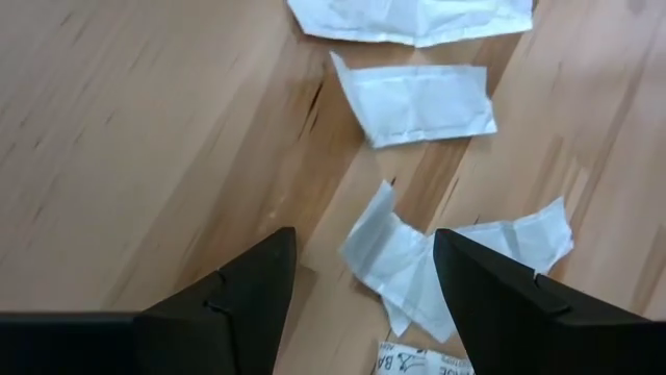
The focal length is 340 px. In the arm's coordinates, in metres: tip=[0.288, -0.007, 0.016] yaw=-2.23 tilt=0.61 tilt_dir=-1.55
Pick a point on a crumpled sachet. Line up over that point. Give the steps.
Crumpled sachet: pixel (417, 259)
Spot straight below the gripper: (352, 245)
Error right in the image ≈ 0.027 m
Error up in the image ≈ -0.007 m
Image right, in the arm's axes = (cos(yaw), sin(yaw)) = (cos(-2.23), sin(-2.23)) = (-0.612, -0.790)
Image up, in the arm's axes = (-sin(yaw), cos(yaw)) = (0.790, -0.612)
Move = error right × image right + error up × image up = 0.027 × (-0.612, -0.790) + (-0.007) × (0.790, -0.612) = (-0.022, -0.017) m
New position = tip + move = (0.288, -0.007) + (-0.022, -0.017) = (0.266, -0.024) m
Distance to move = √((-0.022)² + (-0.017)²) = 0.028 m
Already lined up (within 0.02 m)? 0.028 ≥ 0.02, so no
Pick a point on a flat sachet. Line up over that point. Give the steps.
Flat sachet: pixel (413, 102)
Spot straight below the gripper: (352, 245)
Error right in the image ≈ 0.021 m
Error up in the image ≈ 0.051 m
Image right, in the arm's axes = (cos(yaw), sin(yaw)) = (cos(-2.23), sin(-2.23)) = (-0.612, -0.790)
Image up, in the arm's axes = (-sin(yaw), cos(yaw)) = (0.790, -0.612)
Move = error right × image right + error up × image up = 0.021 × (-0.612, -0.790) + 0.051 × (0.790, -0.612) = (0.027, -0.048) m
New position = tip + move = (0.288, -0.007) + (0.027, -0.048) = (0.315, -0.055) m
Distance to move = √(0.027² + (-0.048)²) = 0.055 m
Already lined up (within 0.02 m)? 0.055 ≥ 0.02, so no
